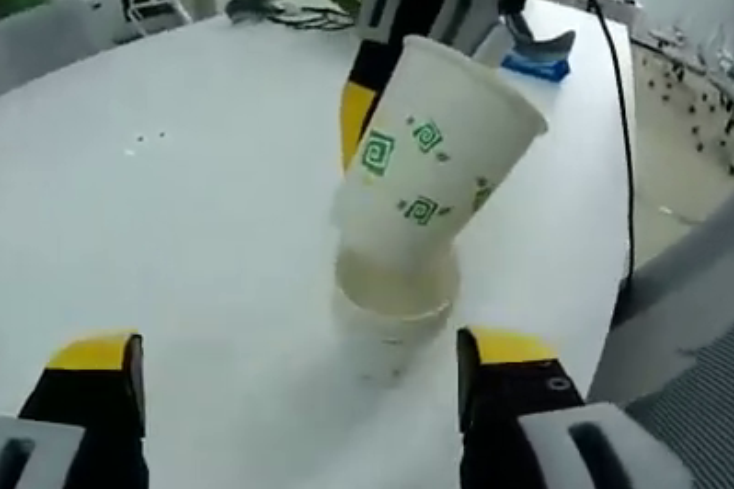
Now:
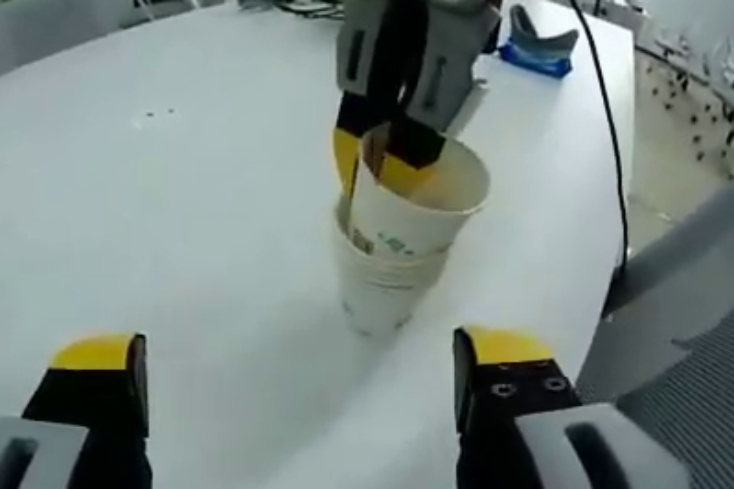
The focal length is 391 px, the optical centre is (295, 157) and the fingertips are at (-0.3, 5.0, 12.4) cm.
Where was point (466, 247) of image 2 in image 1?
[470, 258]
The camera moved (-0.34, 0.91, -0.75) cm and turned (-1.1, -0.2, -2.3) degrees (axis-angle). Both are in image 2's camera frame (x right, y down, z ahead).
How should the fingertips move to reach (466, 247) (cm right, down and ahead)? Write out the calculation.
Same point in image 1: (470, 258)
Lens distortion: too large to triangulate
Depth ≈ 33.5 cm
Right of the camera ≈ 16.1 cm
Down from the camera ≈ 8.5 cm
From the fingertips = (right, down, depth) − fingertips = (16.1, 8.5, 33.5) − (-0.3, 5.0, 12.4) = (16.4, 3.5, 21.1) cm
Would the fingertips close on that exact spot? no
